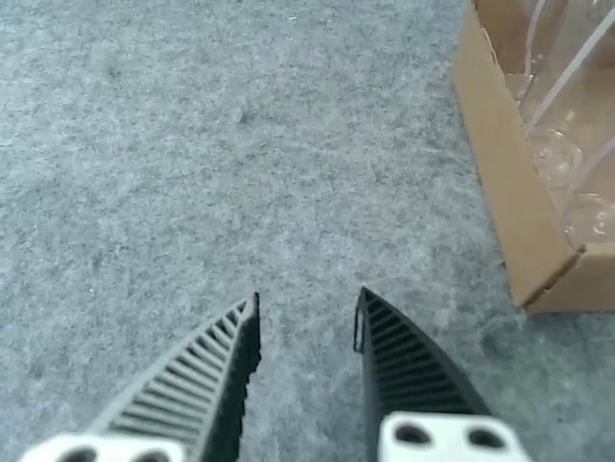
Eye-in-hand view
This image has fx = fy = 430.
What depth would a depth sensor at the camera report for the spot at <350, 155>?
23.8 cm
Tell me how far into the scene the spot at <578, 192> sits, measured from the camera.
21.3 cm
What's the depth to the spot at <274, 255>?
20.9 cm
